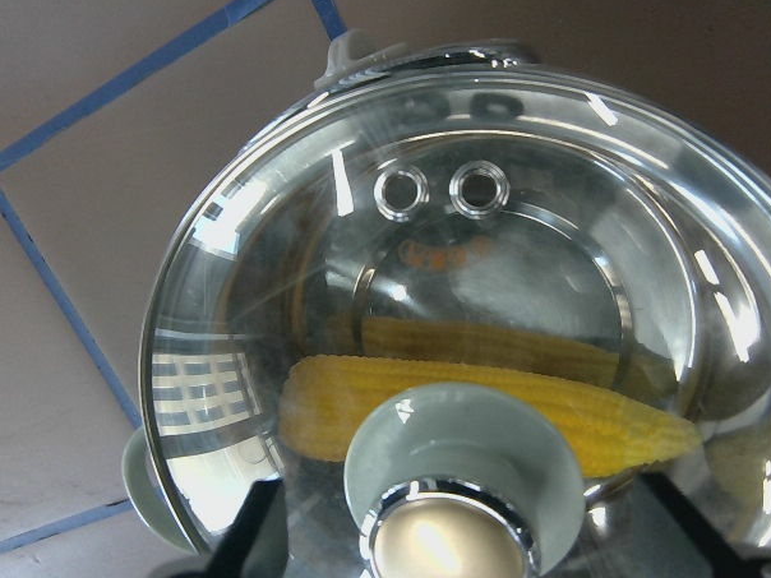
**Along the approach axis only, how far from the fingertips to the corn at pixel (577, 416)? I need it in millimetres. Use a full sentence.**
Looking down the gripper's axis, the fingertips are behind the corn at pixel (577, 416) by 79 mm.

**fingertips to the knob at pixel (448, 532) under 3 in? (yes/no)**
Yes

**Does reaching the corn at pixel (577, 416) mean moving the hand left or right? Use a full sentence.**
To line up with the corn at pixel (577, 416), the gripper must shift right.

